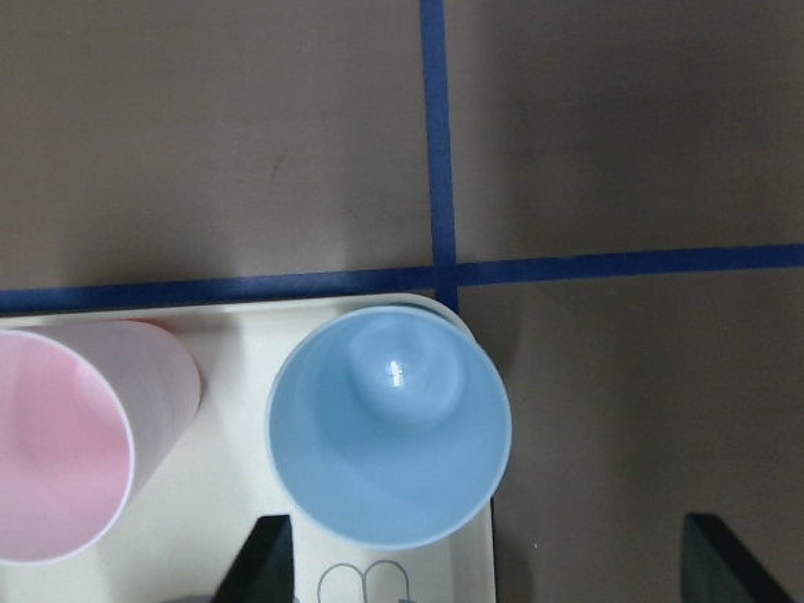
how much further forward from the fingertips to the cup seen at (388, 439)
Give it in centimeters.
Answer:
~11.0 cm
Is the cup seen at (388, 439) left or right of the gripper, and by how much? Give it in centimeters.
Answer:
Left by 3.7 cm
